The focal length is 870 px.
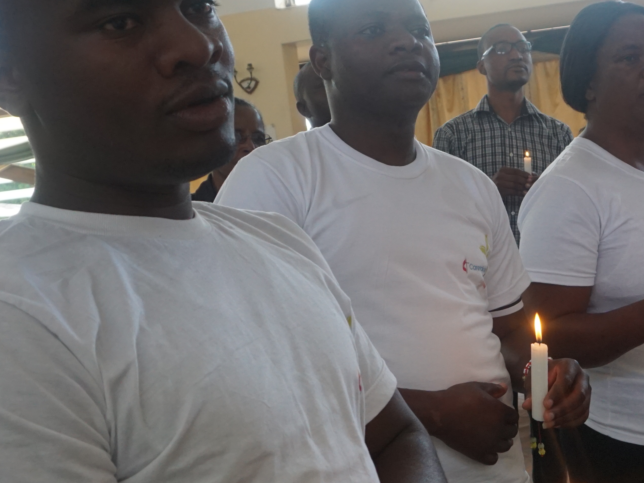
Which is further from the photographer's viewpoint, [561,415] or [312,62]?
[312,62]

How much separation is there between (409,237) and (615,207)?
477mm

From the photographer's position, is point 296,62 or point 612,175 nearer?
point 612,175

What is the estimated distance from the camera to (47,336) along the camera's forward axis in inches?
26.8

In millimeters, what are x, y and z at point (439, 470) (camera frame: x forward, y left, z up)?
(1011, -139, -272)

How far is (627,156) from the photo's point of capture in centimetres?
183

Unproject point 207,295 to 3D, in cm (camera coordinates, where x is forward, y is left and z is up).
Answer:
(81, 10, -5)

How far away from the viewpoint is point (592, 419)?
180 cm

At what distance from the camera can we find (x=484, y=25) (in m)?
6.42

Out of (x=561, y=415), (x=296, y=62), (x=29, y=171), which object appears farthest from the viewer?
(x=29, y=171)

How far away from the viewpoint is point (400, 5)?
169 centimetres

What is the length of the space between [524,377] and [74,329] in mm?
1131

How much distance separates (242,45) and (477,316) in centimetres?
544

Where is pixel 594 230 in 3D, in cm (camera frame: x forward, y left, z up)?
(174, -56, 3)

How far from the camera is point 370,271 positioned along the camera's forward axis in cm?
155

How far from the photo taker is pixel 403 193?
1615 millimetres

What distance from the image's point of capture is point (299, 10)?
22.0 ft

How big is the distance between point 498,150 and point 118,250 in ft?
10.9

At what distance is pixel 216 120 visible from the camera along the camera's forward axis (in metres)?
0.85

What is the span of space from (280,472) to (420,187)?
956mm

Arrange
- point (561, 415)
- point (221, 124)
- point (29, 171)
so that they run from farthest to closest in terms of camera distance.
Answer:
point (29, 171), point (561, 415), point (221, 124)

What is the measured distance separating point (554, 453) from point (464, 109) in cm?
472

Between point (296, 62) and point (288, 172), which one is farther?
point (296, 62)
